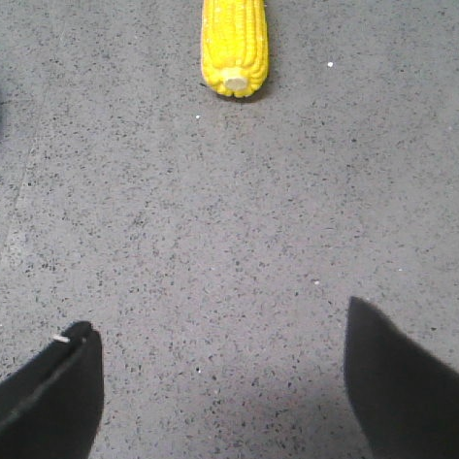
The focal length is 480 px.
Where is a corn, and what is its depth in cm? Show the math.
Location: (234, 29)
Endpoints: (201, 48), (267, 48)
Span in the image = 267 - 201 = 66 px
Real span ≈ 4.9 cm
Depth = focal length · real span / span in the image = 480 · 4.9 / 66 = 35.6 cm
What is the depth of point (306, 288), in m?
0.294
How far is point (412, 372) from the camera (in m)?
0.085
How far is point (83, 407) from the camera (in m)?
0.102
